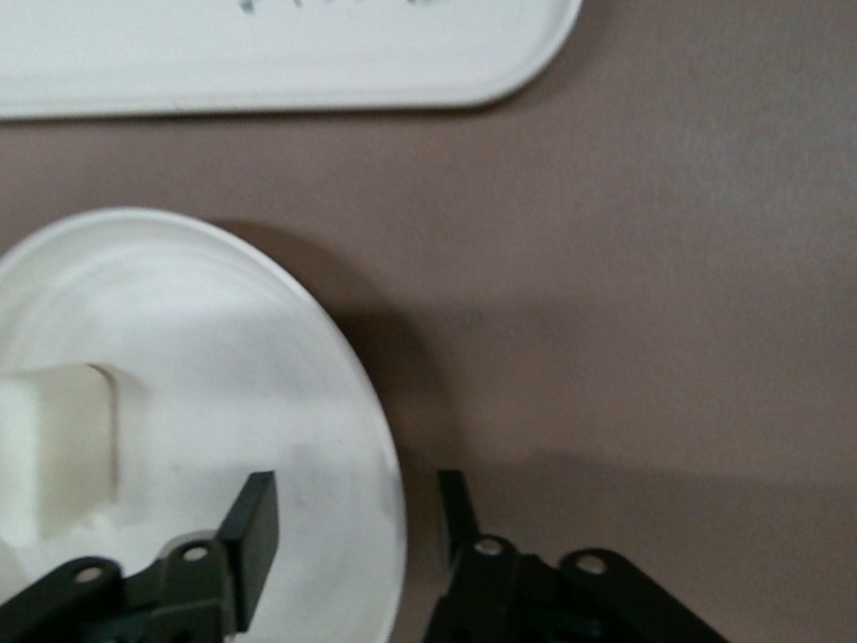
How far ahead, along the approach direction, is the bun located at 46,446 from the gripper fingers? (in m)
0.023 metres
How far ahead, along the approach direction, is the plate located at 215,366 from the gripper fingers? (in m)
0.037 metres
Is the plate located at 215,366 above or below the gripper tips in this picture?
Above
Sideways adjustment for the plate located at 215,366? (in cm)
5.0 centimetres to the left
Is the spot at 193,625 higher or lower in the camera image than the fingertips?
Lower
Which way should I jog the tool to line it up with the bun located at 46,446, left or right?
Left
